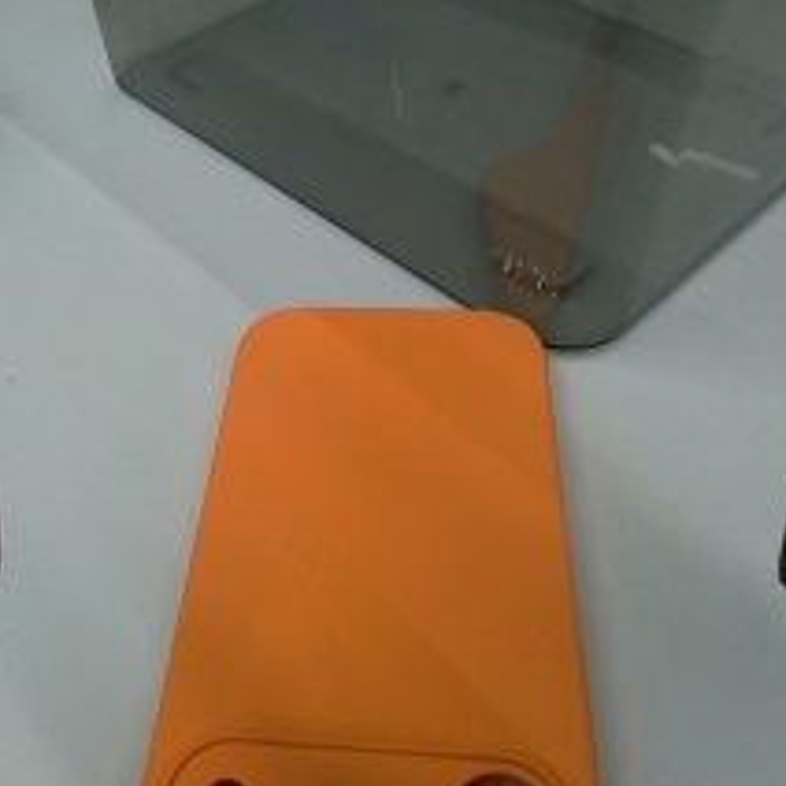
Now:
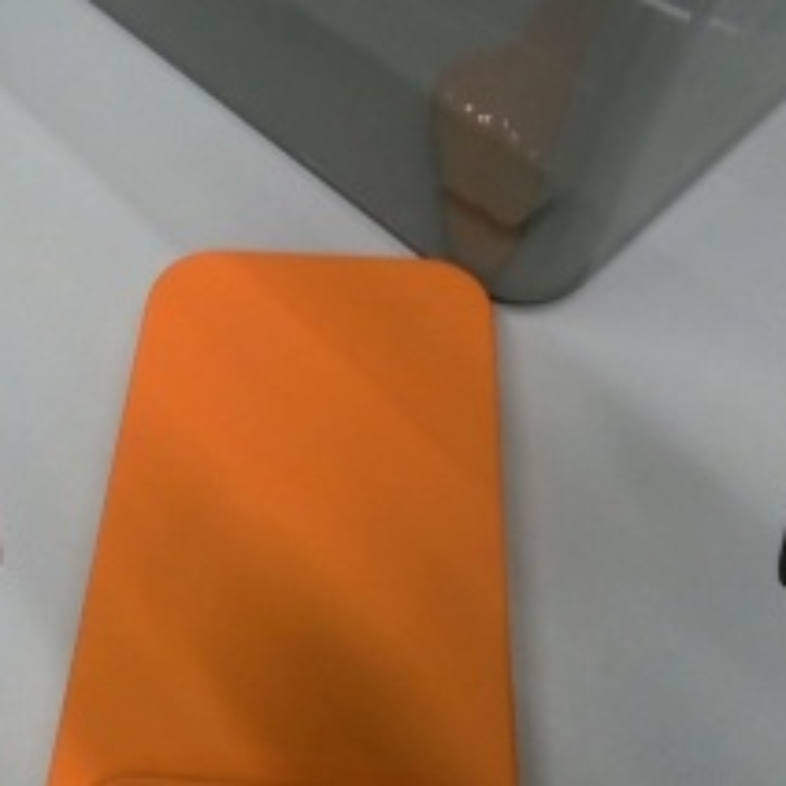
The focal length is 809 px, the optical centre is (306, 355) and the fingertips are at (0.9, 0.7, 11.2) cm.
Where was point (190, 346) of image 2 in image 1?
[277, 382]
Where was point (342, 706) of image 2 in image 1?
[424, 673]
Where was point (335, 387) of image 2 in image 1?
[407, 412]
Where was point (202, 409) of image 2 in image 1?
[288, 432]
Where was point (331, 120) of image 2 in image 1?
[395, 212]
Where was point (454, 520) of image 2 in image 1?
[521, 520]
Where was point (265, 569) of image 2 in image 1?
[349, 560]
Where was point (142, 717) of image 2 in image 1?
[237, 686]
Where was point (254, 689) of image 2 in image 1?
[341, 660]
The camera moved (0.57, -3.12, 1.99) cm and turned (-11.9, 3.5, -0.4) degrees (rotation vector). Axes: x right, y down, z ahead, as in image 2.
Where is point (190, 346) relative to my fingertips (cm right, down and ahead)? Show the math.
In image 1: (277, 382)
Lens distortion: small
Corrected for the turn = (277, 382) rotated by (11.9, -3.5, 0.4) degrees = (227, 212)
Parallax in y = 212 − 346 = -134 px
Pixels from centre = 212 − 355 = -143 px
Depth = (focal length × move down − pixels from centre × move ahead) / parallax = (809 × (-3.12) − (-143) × 1.99) / (-134) = (-2524.08 − (-284.57)) / (-134) = -2239.51 / (-134) = 16.7 cm
Right of the camera = (x − centre x) × depth / focal length = (190 − 306) × 16.7 / 809 = -2.4 cm
Down from the camera = (y − centre y) × depth / focal length = (346 − 355) × 16.7 / 809 = -0.2 cm
Offset = (right, down, depth) − fingertips = (-2.4, -0.2, 16.7) − (0.9, 0.7, 11.2) = (-3.3, -0.9, 5.5) cm
Would the fingertips close on that exact spot? no
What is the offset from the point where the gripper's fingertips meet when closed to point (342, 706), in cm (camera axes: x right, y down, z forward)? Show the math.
In image 1: (424, 673)
Lens distortion: small
Corrected for the turn = (424, 673) rotated by (11.9, -3.5, 0.4) degrees = (367, 490)
Parallax in y = 490 − 706 = -216 px
Pixels from centre = 490 − 355 = 135 px
Depth = (focal length × move down − pixels from centre × move ahead) / parallax = (809 × (-3.12) − 135 × 1.99) / (-216) = (-2524.08 − 268.65) / (-216) = -2792.73 / (-216) = 12.9 cm
Right of the camera = (x − centre x) × depth / focal length = (342 − 306) × 12.9 / 809 = 0.6 cm
Down from the camera = (y − centre y) × depth / focal length = (706 − 355) × 12.9 / 809 = 5.6 cm
Offset = (right, down, depth) − fingertips = (0.6, 5.6, 12.9) − (0.9, 0.7, 11.2) = (-0.3, 4.9, 1.7) cm
Would the fingertips close on that exact spot? no
